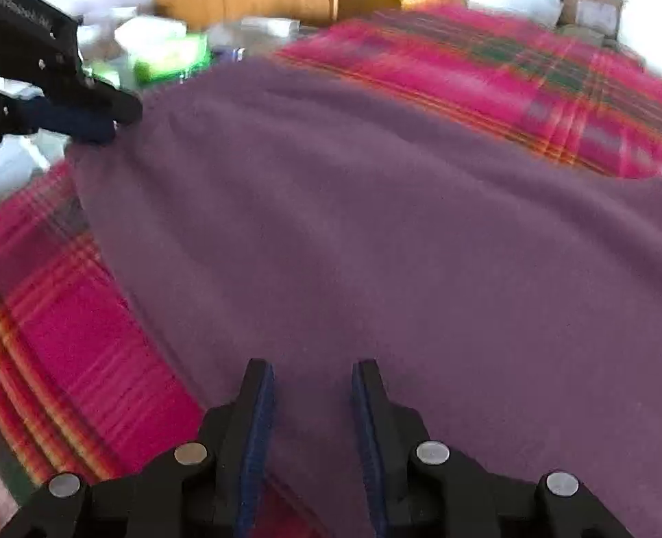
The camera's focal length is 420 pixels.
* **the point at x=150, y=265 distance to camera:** 0.15 metres
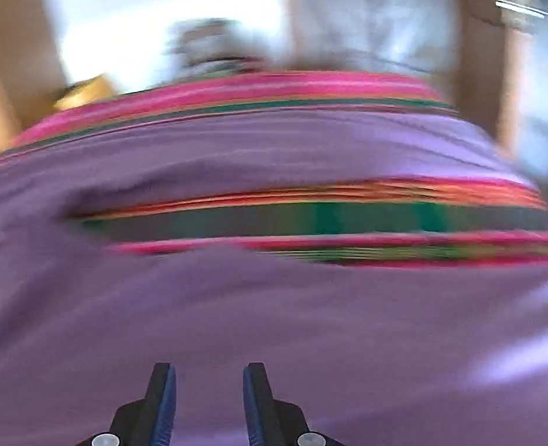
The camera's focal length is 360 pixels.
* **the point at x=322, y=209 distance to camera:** 0.26 metres
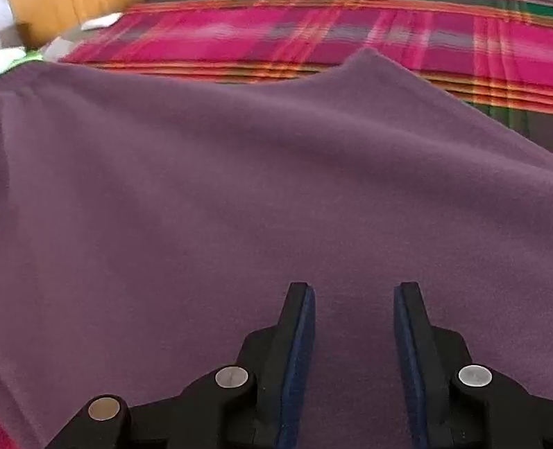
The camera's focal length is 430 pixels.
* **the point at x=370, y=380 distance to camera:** 0.11 metres
